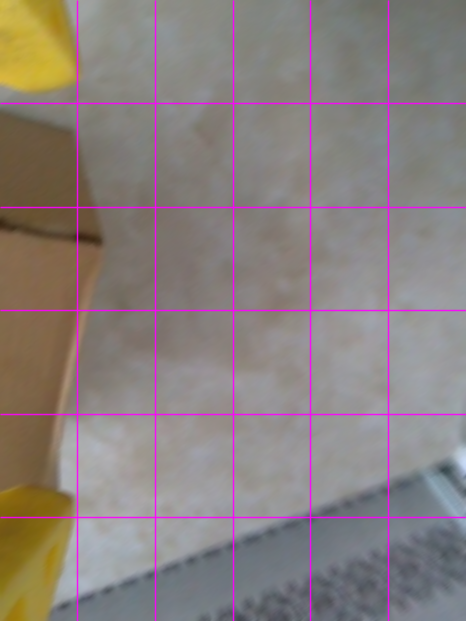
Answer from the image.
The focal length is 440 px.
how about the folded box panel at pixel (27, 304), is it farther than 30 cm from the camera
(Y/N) N
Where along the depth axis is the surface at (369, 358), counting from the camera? Around 45.2 cm
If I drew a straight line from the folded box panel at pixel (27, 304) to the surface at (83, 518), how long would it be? Around 39.3 cm
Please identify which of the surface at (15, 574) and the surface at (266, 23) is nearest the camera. The surface at (15, 574)
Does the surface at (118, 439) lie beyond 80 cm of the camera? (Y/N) N
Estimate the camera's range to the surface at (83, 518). Around 46.7 cm
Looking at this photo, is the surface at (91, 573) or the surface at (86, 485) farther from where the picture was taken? The surface at (91, 573)
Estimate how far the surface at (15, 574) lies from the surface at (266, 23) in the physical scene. Around 28.9 cm
